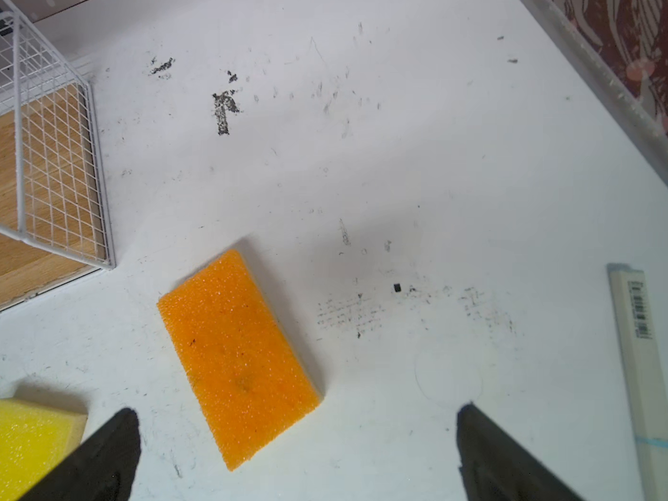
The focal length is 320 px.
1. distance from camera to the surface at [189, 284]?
The depth is 0.224 m.
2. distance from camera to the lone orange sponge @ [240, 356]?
The depth is 0.211 m.
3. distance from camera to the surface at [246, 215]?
The depth is 0.258 m.
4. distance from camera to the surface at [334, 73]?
The depth is 0.291 m.
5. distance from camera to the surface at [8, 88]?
The depth is 0.309 m.
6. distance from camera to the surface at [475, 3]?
The depth is 0.303 m.
